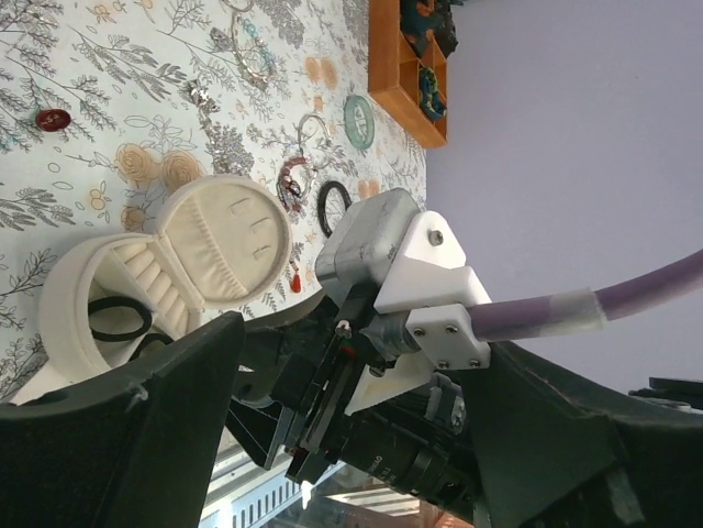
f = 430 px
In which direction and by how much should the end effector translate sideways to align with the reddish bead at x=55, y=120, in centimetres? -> Left: 17.3 centimetres.
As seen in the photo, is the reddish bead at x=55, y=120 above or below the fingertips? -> Above.
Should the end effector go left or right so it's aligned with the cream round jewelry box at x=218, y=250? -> Left.
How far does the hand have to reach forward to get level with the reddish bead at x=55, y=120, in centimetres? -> 14.8 centimetres.
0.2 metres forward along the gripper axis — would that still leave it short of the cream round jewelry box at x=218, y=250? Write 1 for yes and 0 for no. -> 0
